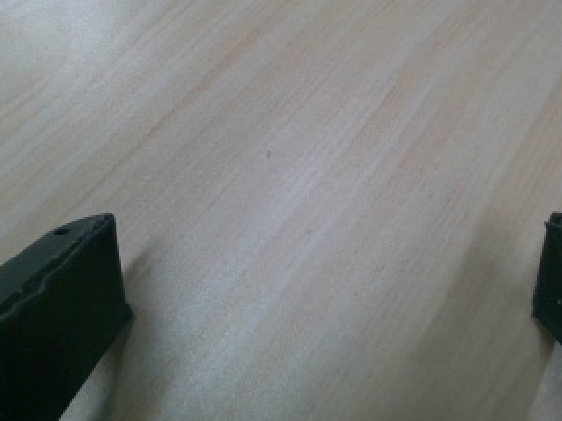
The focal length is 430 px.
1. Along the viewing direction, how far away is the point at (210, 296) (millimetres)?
100 millimetres
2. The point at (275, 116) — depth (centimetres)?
12.2 centimetres
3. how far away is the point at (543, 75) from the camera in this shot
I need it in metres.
0.128 metres
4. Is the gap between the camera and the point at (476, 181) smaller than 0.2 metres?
yes
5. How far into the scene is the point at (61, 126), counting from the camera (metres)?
0.122 metres
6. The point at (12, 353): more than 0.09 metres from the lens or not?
no
